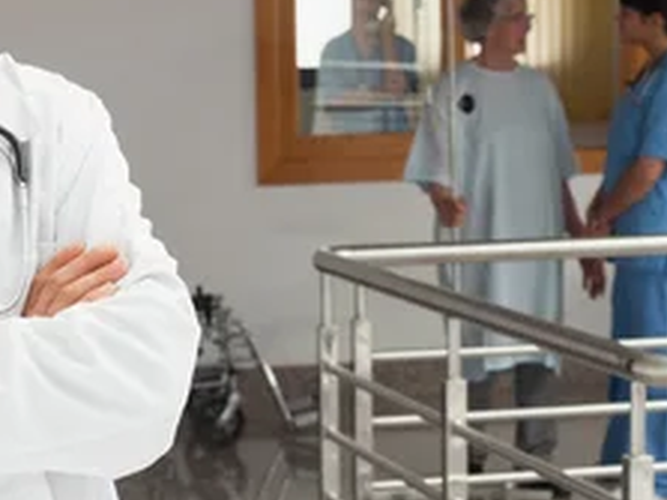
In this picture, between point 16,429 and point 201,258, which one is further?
point 201,258

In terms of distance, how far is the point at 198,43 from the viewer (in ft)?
29.4

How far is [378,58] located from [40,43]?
1.29 m

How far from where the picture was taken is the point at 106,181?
2.07 metres

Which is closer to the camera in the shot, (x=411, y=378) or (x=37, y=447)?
(x=37, y=447)

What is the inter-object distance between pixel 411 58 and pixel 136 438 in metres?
6.94

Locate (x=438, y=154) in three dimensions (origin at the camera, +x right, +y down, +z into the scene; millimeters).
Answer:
(318, -292, 7106)

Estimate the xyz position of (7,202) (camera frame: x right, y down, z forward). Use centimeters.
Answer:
(-28, -4, 198)

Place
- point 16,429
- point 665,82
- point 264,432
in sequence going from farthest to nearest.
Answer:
1. point 264,432
2. point 665,82
3. point 16,429

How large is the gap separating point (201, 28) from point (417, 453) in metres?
2.06

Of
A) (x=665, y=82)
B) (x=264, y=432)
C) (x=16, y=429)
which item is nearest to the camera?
(x=16, y=429)

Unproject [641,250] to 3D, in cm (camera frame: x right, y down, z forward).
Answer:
(63, 0, 481)

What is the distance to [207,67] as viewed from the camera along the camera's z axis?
29.5ft

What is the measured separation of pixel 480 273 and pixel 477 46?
0.69m

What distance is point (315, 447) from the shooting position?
8.14 m

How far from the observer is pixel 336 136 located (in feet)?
29.8

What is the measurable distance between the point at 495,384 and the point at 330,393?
11.5 ft

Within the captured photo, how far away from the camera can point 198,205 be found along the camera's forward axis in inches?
354

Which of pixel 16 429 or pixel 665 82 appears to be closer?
pixel 16 429

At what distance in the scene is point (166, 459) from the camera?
26.2 ft

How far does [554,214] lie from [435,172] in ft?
1.26

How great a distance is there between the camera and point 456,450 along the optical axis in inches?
165

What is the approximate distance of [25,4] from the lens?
878 cm
